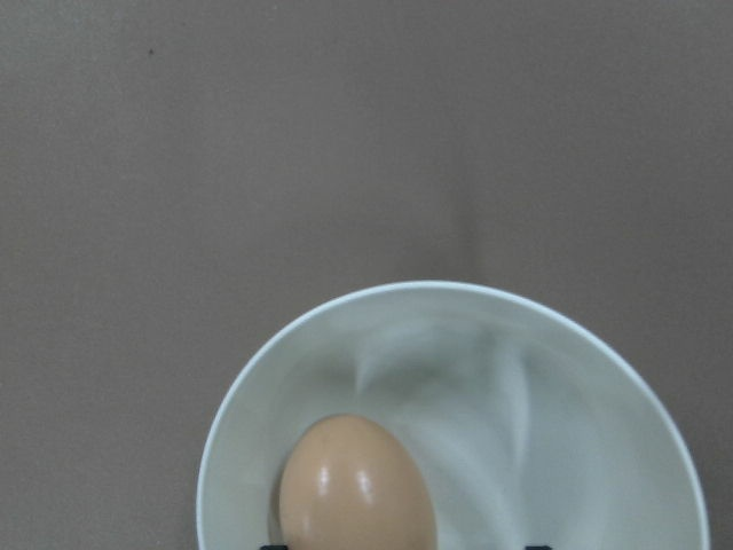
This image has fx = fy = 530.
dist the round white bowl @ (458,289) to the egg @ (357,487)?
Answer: 63 mm.
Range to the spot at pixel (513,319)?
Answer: 155 mm.
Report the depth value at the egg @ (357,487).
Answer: 148 mm.
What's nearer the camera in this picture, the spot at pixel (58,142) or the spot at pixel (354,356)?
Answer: The spot at pixel (354,356).
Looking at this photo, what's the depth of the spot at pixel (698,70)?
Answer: 167 mm.
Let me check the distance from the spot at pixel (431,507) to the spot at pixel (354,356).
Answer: 49 mm.
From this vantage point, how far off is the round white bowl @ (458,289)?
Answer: 155 mm.
